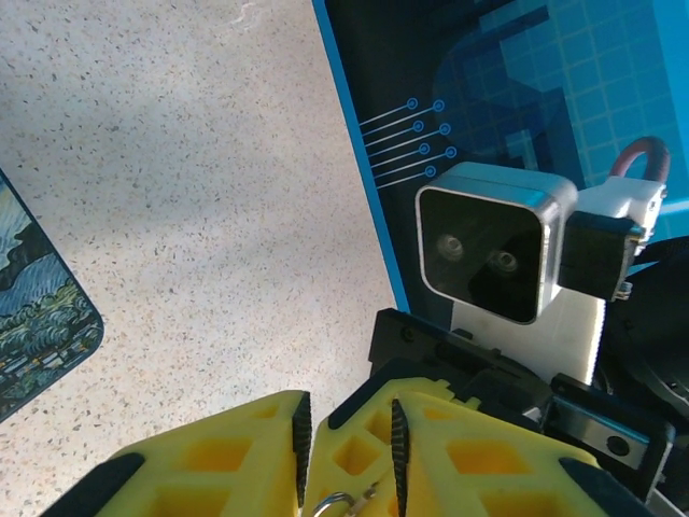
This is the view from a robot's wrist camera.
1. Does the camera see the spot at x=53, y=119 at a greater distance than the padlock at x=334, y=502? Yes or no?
yes
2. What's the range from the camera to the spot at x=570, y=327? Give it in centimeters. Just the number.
13.9
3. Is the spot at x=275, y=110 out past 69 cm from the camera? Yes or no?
no
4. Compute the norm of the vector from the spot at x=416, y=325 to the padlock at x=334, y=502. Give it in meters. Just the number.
0.076
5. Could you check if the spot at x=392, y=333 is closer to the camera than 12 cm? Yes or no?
no
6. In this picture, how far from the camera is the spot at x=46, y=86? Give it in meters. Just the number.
0.275
